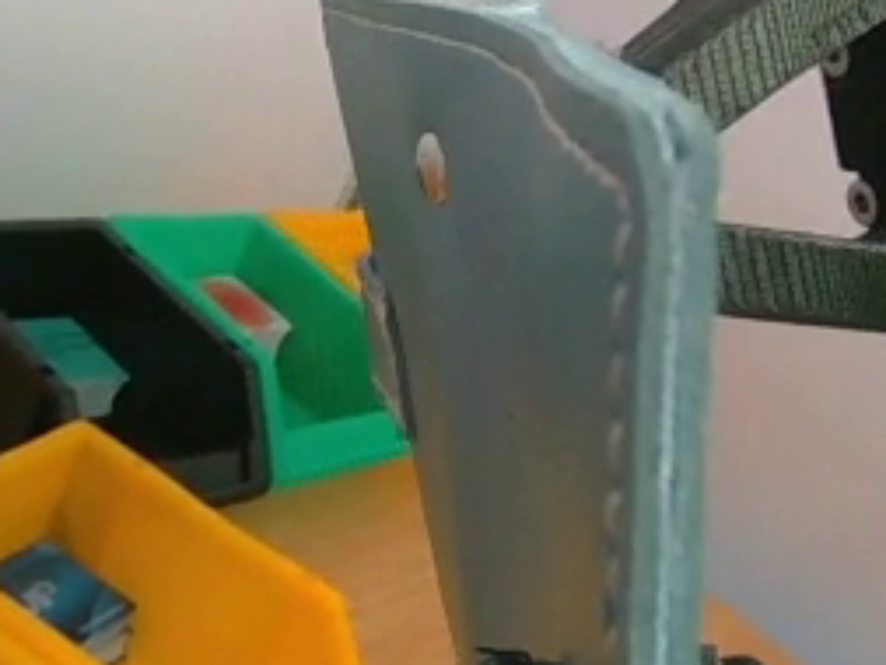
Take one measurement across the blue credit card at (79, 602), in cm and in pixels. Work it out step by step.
Actual size ≈ 5.9 cm
Opposite edges: (10, 553), (127, 637)
Size in pixels = √((127 - 10)² + (637 - 553)²) = 144 px
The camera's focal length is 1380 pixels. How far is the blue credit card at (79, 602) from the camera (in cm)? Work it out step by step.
Distance = focal length × actual size / size in pixels = 1380 × 5.9 / 144 = 56.5 cm
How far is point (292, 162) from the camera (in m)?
0.964
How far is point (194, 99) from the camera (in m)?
0.860
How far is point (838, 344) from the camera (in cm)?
86.2
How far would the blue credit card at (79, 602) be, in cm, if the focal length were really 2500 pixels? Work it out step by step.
Distance = focal length × actual size / size in pixels = 2500 × 5.9 / 144 = 102.4 cm
